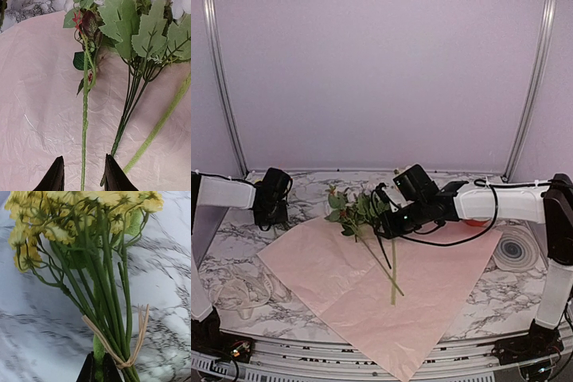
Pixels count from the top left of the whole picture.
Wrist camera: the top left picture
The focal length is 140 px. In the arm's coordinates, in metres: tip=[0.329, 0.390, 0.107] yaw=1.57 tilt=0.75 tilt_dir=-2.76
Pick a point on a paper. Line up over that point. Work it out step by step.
Paper: at (28, 96)
Spot straight below the gripper: (106, 145)
Error right in the picture: about -0.126 m
Error up in the picture: about 0.073 m
Picture right, in the arm's axes = (cos(yaw), sin(yaw)) = (cos(1.57), sin(1.57)) = (0.001, 1.000)
Picture up, in the arm's axes = (-sin(yaw), cos(yaw)) = (-1.000, 0.001)
Move = error right * picture right + error up * picture up = -0.126 * (0.001, 1.000) + 0.073 * (-1.000, 0.001) = (-0.073, -0.126) m
New position = tip + move = (0.329, 0.390) + (-0.073, -0.126) = (0.256, 0.264) m
Length of the move = sqrt((-0.073)^2 + (-0.126)^2) = 0.146 m
Lined up to begin with (within 0.02 m)? 0.146 >= 0.02, so no
